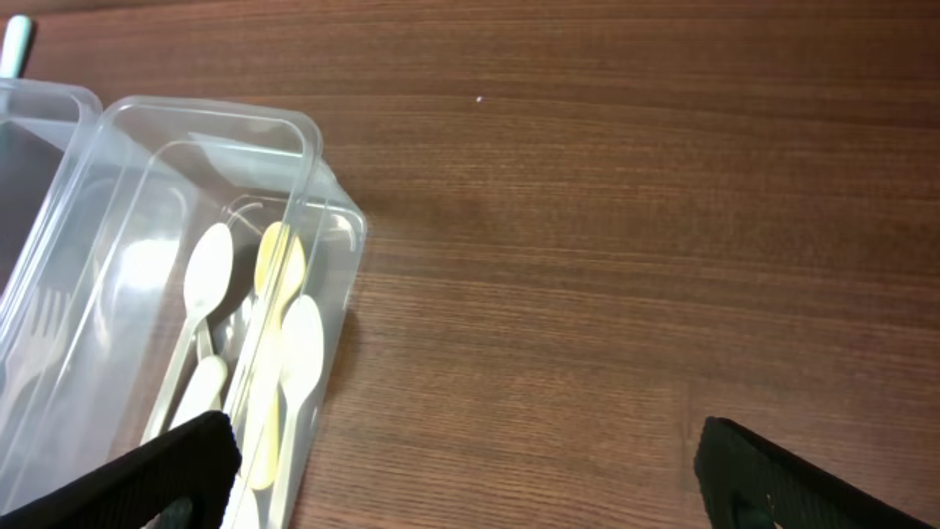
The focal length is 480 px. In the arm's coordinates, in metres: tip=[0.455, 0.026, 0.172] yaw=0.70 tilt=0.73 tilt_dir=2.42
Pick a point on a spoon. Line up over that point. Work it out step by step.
Spoon: at (210, 259)
Going straight down, the gripper lands at: (510, 419)
Error right in the image ≈ -0.189 m
Error up in the image ≈ 0.095 m
Image right, in the arm's axes = (cos(yaw), sin(yaw)) = (cos(0.70), sin(0.70)) = (0.765, 0.644)
Image up, in the arm's axes = (-sin(yaw), cos(yaw)) = (-0.644, 0.765)
Move = error right × image right + error up × image up = -0.189 × (0.765, 0.644) + 0.095 × (-0.644, 0.765) = (-0.206, -0.049) m
New position = tip + move = (0.455, 0.026) + (-0.206, -0.049) = (0.249, -0.023) m
Distance to move = √((-0.206)² + (-0.049)²) = 0.212 m
Already lined up (within 0.02 m)? 0.212 ≥ 0.02, so no
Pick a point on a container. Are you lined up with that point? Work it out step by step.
Container: at (194, 163)
Going straight down, the gripper lands at: (510, 419)
Error right in the image ≈ -0.192 m
Error up in the image ≈ 0.150 m
Image right, in the arm's axes = (cos(yaw), sin(yaw)) = (cos(0.70), sin(0.70)) = (0.765, 0.644)
Image up, in the arm's axes = (-sin(yaw), cos(yaw)) = (-0.644, 0.765)
Move = error right × image right + error up × image up = -0.192 × (0.765, 0.644) + 0.150 × (-0.644, 0.765) = (-0.243, -0.009) m
New position = tip + move = (0.455, 0.026) + (-0.243, -0.009) = (0.212, 0.017) m
Distance to move = √((-0.243)² + (-0.009)²) = 0.243 m
Lined up (within 0.02 m)? 0.243 ≥ 0.02, so no
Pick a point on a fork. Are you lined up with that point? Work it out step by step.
Fork: at (34, 354)
Going straight down, the gripper lands at: (510, 419)
Error right in the image ≈ -0.248 m
Error up in the image ≈ 0.030 m
Image right, in the arm's axes = (cos(yaw), sin(yaw)) = (cos(0.70), sin(0.70)) = (0.765, 0.644)
Image up, in the arm's axes = (-sin(yaw), cos(yaw)) = (-0.644, 0.765)
Move = error right × image right + error up × image up = -0.248 × (0.765, 0.644) + 0.030 × (-0.644, 0.765) = (-0.209, -0.137) m
New position = tip + move = (0.455, 0.026) + (-0.209, -0.137) = (0.246, -0.111) m
Distance to move = √((-0.209)² + (-0.137)²) = 0.250 m
Lined up (within 0.02 m)? 0.250 ≥ 0.02, so no
